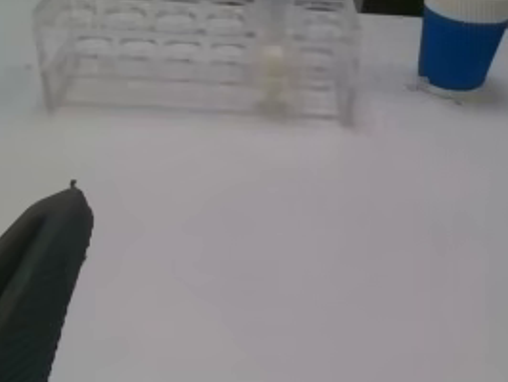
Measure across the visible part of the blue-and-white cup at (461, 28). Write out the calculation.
Physical span ≈ 6.5 cm
Endpoints: (422, 25), (503, 32)
Span in pixels = sqrt((503 - 422)^2 + (32 - 25)^2) = 81 px
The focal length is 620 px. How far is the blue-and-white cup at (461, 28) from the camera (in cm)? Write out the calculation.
Distance from the camera = focal length * physical span / span in pixels = 620 * 6.5 / 81 = 49.8 cm
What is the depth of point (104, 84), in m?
0.489
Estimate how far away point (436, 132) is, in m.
0.486
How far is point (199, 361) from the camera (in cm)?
30.5
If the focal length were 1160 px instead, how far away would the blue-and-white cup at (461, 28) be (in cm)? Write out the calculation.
Distance from the camera = focal length * physical span / span in pixels = 1160 * 6.5 / 81 = 93.1 cm
